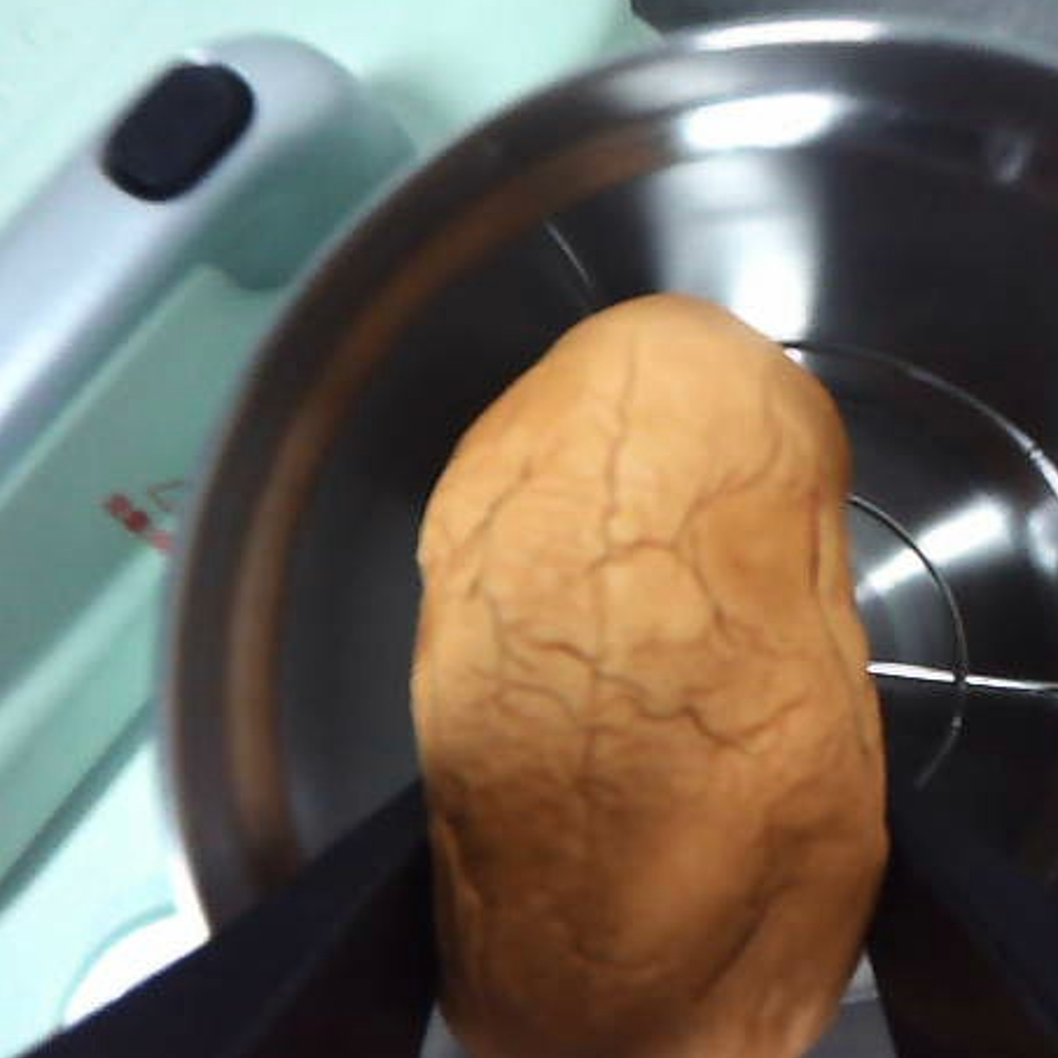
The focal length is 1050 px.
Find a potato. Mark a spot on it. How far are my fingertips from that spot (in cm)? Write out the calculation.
Where the fingertips would meet: at (660, 798), depth ≈ 12.3 cm
Potato: at (645, 690), depth ≈ 9.8 cm
Forward = object depth − fingertip depth = 9.8 − 12.3 = -2.5 cm
Right of the fingertips ≈ -0.2 cm
Down from the fingertips ≈ -1.6 cm
Distance = √(forward² + right² + down²) = √((-2.5)² + (-0.2)² + (-1.6)²) = 3.0 cm
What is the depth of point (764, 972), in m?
0.102
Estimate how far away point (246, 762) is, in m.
0.125
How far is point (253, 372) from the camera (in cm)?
11.8
